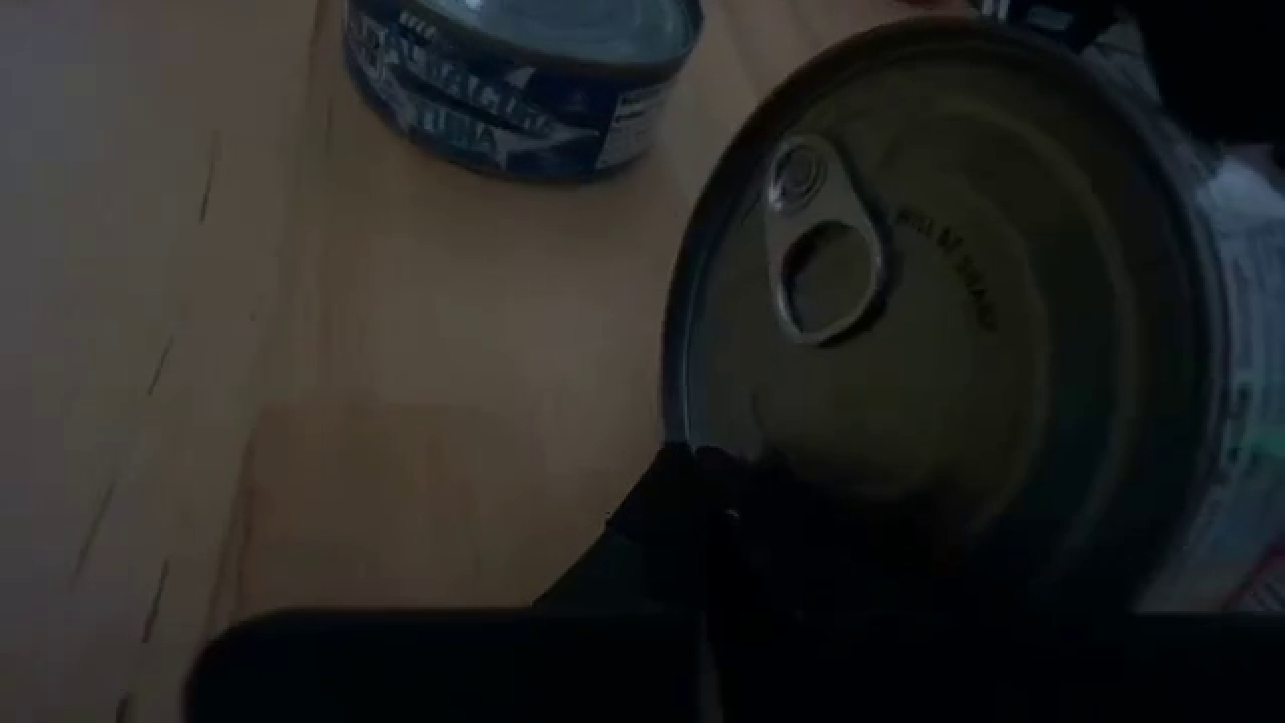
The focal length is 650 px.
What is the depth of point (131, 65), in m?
0.134
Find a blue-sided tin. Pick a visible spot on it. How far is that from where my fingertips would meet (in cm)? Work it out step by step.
Where the fingertips would meet: pixel (707, 480), depth ≈ 11.0 cm
Blue-sided tin: pixel (519, 83), depth ≈ 13.2 cm
Forward = object depth - fingertip depth = 13.2 - 11.0 = 2.2 cm
Right of the fingertips ≈ -3.6 cm
Down from the fingertips ≈ -7.7 cm
Straight-line distance = sqrt(forward^2 + right^2 + down^2) = sqrt(2.2^2 + (-3.6)^2 + (-7.7)^2) = 8.8 cm
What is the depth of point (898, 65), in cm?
8.0
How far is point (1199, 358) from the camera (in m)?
0.053
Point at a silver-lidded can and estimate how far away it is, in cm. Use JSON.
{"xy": [974, 314], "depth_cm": 7.1}
